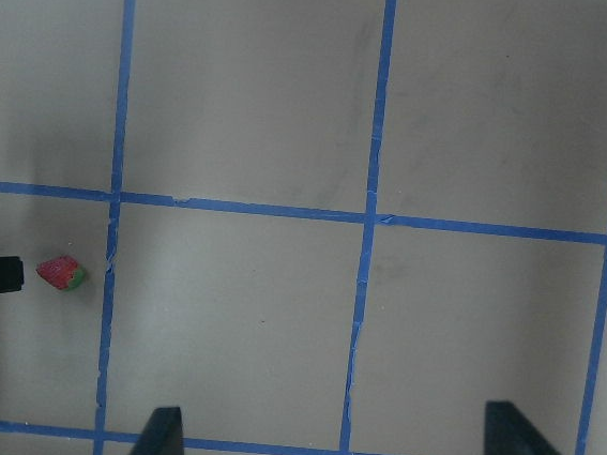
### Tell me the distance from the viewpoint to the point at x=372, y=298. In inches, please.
19.0

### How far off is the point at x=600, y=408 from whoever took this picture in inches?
19.5

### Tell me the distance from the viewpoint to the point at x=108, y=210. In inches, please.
18.4

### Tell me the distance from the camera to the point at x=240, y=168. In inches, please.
18.5

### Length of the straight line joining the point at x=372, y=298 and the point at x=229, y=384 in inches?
6.4

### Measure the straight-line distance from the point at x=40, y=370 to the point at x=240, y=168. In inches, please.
10.9

